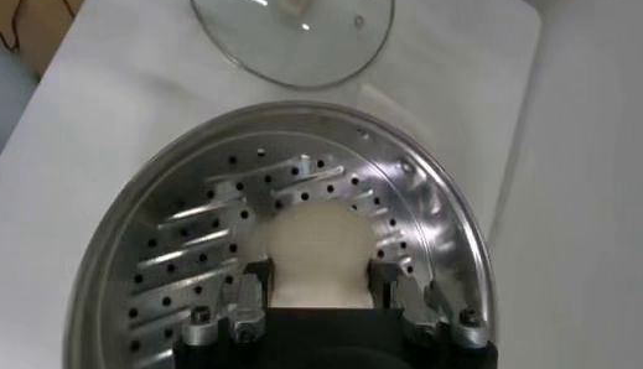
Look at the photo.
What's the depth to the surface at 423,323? The surface at 423,323 sits about 15 centimetres away.
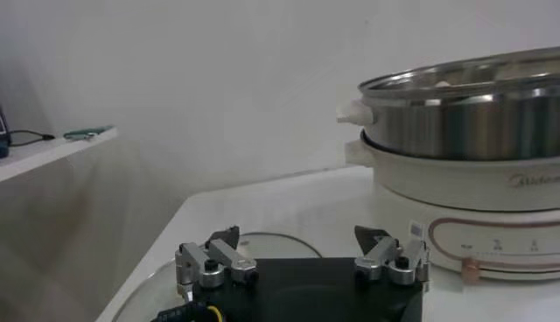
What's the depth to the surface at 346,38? The surface at 346,38 sits about 63 centimetres away.
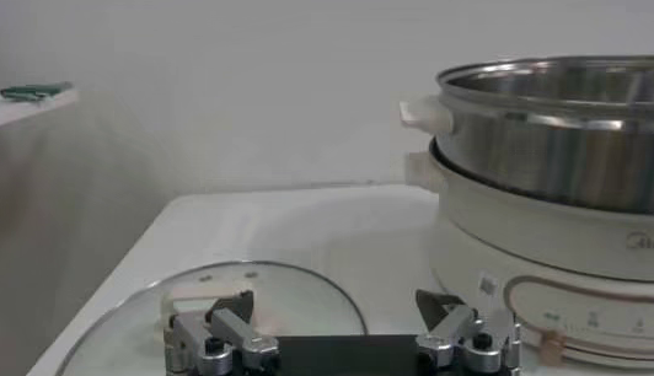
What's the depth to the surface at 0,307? The surface at 0,307 sits about 84 centimetres away.
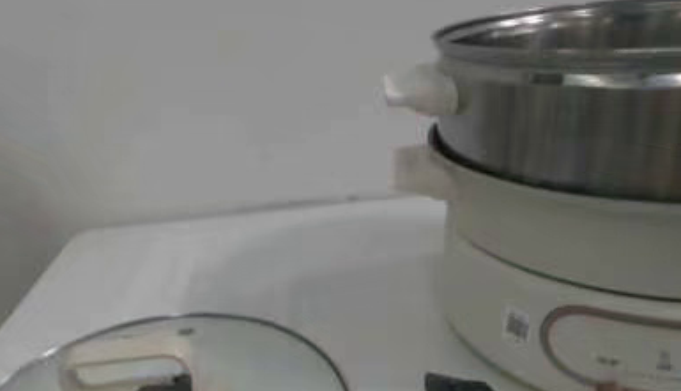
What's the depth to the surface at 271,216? The surface at 271,216 sits about 72 centimetres away.
